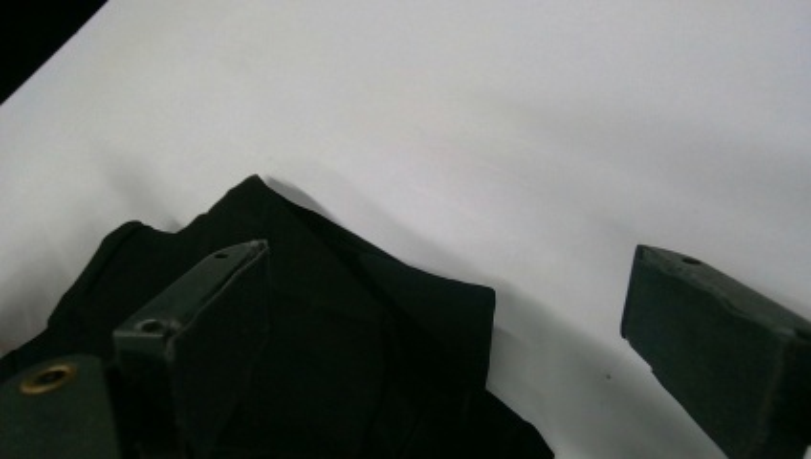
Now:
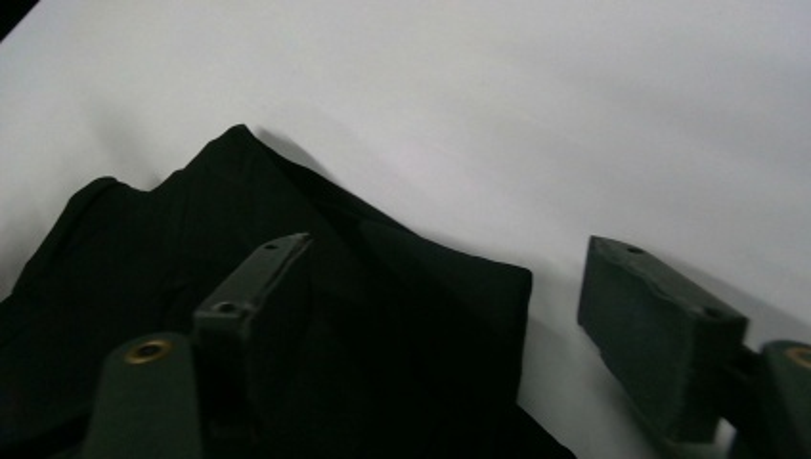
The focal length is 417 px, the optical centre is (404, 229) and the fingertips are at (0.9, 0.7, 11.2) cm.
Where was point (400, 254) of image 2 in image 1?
[396, 281]
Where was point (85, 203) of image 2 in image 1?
[116, 243]
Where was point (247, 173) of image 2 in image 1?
[264, 216]
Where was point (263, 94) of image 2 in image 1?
[269, 147]
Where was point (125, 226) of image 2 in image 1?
[150, 265]
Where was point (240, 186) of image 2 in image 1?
[254, 227]
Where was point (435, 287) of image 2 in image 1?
[425, 307]
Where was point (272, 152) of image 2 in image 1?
[283, 198]
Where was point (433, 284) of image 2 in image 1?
[423, 304]
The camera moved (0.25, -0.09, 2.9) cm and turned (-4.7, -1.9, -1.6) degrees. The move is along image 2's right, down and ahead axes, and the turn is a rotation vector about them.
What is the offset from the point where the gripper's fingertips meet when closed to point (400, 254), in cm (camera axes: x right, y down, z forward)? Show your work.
In image 1: (396, 281)
Lens distortion: small
Without the rotation = (396, 281) rotated by (4.7, 1.9, 1.6) degrees = (409, 246)
Disparity in x = 409 - 400 = 9 px, too small to triangulate
Estimated depth ~ 11.6 cm
Right of the camera = (x - centre x) * depth / focal length = (400 - 404) * 11.6 / 417 = -0.1 cm
Down from the camera = (y - centre y) * depth / focal length = (254 - 229) * 11.6 / 417 = 0.7 cm
From the fingertips = (right, down, depth) - fingertips = (-0.1, 0.7, 11.6) - (0.9, 0.7, 11.2) = (-1.0, 0.0, 0.4) cm
Is that point where the fingertips would close? yes
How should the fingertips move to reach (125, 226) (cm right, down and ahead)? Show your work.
In image 1: (150, 265)
Lens distortion: small
Without the rotation = (150, 265) rotated by (4.7, 1.9, 1.6) degrees = (169, 224)
Disparity in x = 169 - 125 = 44 px
Pixels from centre = 169 - 404 = -235 px
Depth = (focal length * move right - pixels from centre * move ahead) / disparity = (417 * 0.25 - (-235) * 2.9) / 44 = (104.25 - (-681.5)) / 44 = 785.75 / 44 = 17.9 cm
Right of the camera = (x - centre x) * depth / focal length = (125 - 404) * 17.9 / 417 = -12.0 cm
Down from the camera = (y - centre y) * depth / focal length = (226 - 229) * 17.9 / 417 = -0.1 cm
From the fingertips = (right, down, depth) - fingertips = (-12.0, -0.1, 17.9) - (0.9, 0.7, 11.2) = (-12.9, -0.8, 6.7) cm
Is that point where the fingertips would close? no
